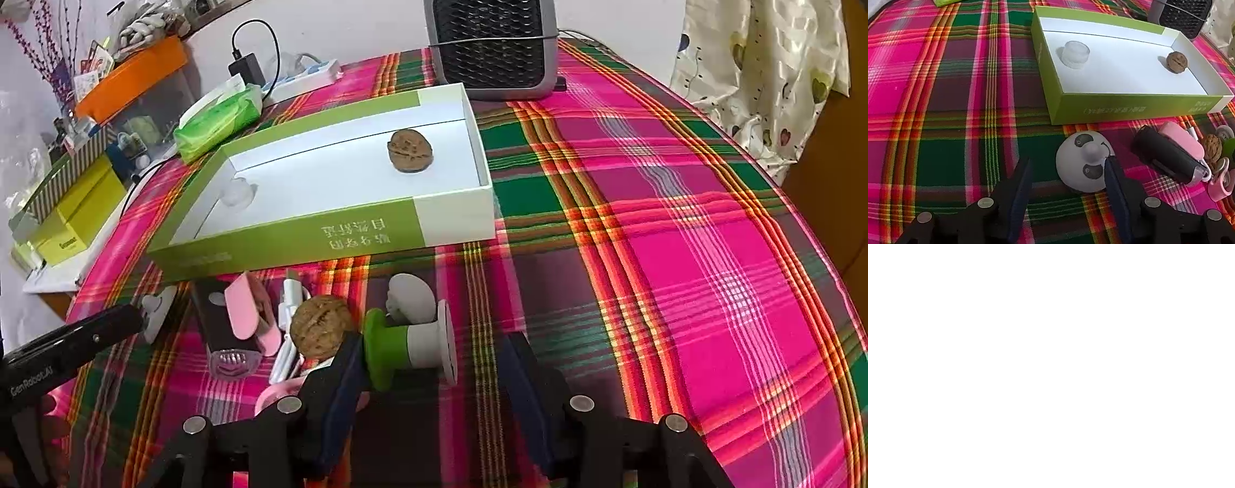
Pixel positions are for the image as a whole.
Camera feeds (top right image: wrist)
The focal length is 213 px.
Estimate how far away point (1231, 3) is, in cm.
57.6
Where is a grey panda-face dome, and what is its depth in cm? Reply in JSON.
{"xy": [1085, 162], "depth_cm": 13.2}
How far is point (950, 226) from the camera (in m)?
0.06
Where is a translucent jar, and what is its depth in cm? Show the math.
Pixel: (1076, 53)
Edge pixels: (1063, 50), (1087, 60)
Size in the image = √((1087 - 1063)² + (60 - 50)²) = 26 px
Physical size ≈ 2.6 cm
Distance from the camera = focal length × physical size / size in the image = 213 × 2.6 / 26 = 21.3 cm
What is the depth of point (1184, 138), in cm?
16.3
